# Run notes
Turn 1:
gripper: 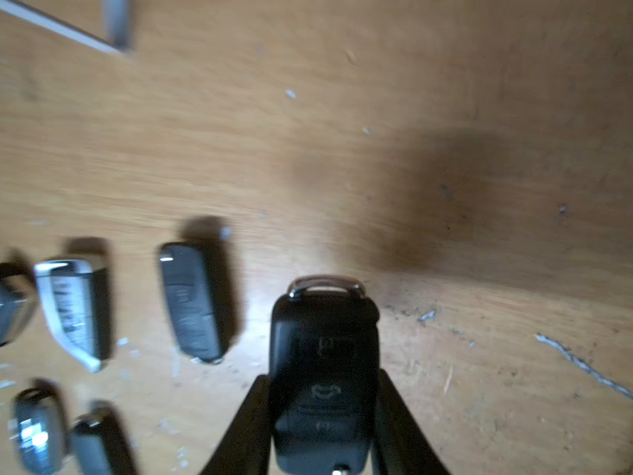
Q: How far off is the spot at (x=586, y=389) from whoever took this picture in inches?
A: approx. 4.7 inches
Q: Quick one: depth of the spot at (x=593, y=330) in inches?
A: approx. 4.5 inches
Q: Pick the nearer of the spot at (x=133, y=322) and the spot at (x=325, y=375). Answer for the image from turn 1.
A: the spot at (x=325, y=375)
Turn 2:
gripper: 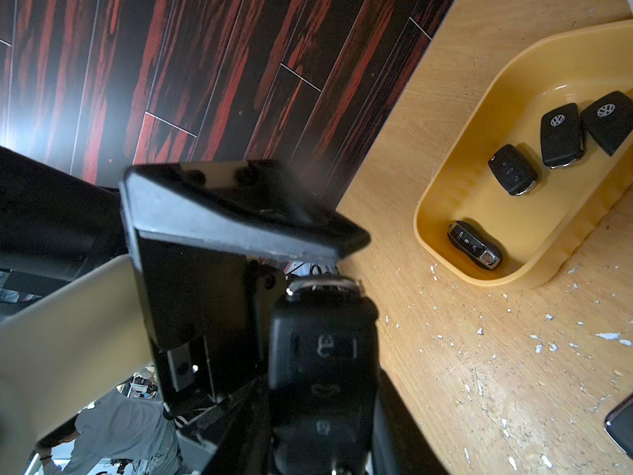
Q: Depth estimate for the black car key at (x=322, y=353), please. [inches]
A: approx. 3.0 inches
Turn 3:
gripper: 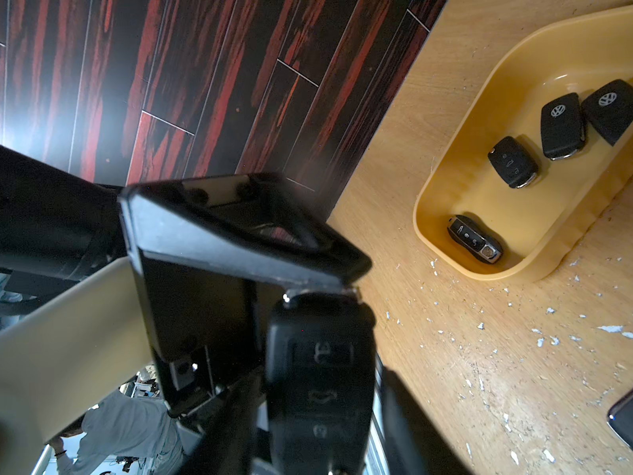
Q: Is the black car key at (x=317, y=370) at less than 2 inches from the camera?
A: no
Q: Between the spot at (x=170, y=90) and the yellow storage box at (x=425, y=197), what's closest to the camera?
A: the yellow storage box at (x=425, y=197)
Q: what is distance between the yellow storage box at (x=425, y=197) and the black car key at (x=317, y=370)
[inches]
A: approx. 12.8 inches
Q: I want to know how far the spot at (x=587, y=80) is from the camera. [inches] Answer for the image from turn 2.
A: approx. 11.5 inches
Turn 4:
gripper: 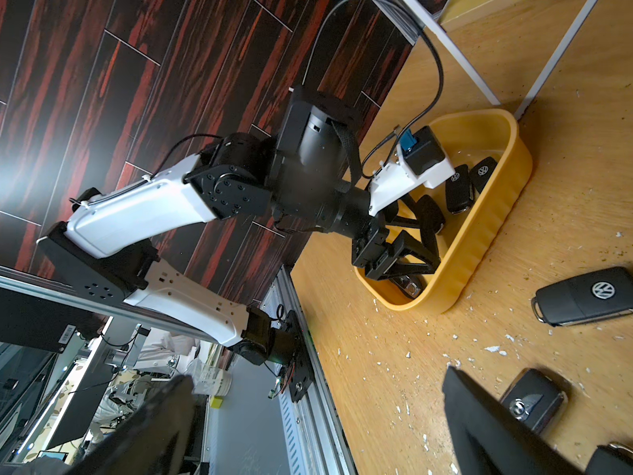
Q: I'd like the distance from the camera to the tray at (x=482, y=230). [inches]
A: approx. 11.4 inches
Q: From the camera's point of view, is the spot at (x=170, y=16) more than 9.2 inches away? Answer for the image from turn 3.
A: yes
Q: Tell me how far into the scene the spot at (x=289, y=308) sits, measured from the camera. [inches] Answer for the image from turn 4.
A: approx. 27.4 inches
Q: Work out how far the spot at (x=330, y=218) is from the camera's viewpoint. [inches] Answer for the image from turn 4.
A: approx. 11.6 inches
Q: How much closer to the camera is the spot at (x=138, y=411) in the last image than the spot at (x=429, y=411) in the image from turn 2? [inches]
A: 10.5 inches
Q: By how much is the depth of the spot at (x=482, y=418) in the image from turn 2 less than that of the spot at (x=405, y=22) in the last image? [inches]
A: 15.8 inches
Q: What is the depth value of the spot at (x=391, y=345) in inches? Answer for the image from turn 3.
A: approx. 16.4 inches
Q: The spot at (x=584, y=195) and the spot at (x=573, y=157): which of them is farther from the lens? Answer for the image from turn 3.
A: the spot at (x=573, y=157)
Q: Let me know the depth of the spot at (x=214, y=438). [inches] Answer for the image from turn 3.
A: approx. 2.6 inches
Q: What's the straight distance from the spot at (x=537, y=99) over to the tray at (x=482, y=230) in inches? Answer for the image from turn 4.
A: approx. 7.3 inches
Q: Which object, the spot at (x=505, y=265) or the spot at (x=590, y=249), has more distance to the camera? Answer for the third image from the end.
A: the spot at (x=505, y=265)
